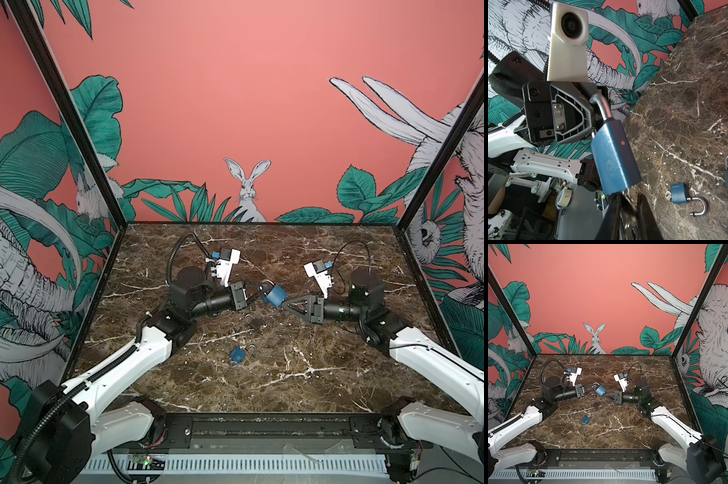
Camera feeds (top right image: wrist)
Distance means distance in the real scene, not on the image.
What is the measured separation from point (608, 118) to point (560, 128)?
8.6cm

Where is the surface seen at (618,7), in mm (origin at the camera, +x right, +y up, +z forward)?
(49, 450, 591)

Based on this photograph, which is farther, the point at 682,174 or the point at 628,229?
the point at 682,174

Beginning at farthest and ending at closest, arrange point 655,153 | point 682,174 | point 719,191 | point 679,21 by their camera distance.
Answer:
point 679,21
point 655,153
point 682,174
point 719,191

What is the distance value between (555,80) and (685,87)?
426mm

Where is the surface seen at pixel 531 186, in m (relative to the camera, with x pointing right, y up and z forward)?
(-0.642, -0.534, 1.247)

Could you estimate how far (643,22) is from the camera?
0.62 metres

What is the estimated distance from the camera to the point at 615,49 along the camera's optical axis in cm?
64.5

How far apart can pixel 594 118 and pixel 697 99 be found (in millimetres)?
382

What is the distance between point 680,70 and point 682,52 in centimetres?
10.2

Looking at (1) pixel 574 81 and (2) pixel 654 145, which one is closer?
(1) pixel 574 81

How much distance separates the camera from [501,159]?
421mm

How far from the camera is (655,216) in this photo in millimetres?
314

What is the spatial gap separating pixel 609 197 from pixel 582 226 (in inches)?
7.68

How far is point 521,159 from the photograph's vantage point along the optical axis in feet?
1.44

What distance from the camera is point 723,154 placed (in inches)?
9.68

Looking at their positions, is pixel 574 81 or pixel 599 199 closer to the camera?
pixel 574 81

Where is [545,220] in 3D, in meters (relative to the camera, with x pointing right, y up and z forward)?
(-0.522, -0.805, 1.219)

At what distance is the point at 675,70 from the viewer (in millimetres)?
532

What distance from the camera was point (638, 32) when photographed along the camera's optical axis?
0.63 m

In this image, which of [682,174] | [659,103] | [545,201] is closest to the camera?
[682,174]

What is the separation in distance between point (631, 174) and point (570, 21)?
15.6 cm

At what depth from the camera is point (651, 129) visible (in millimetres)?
485
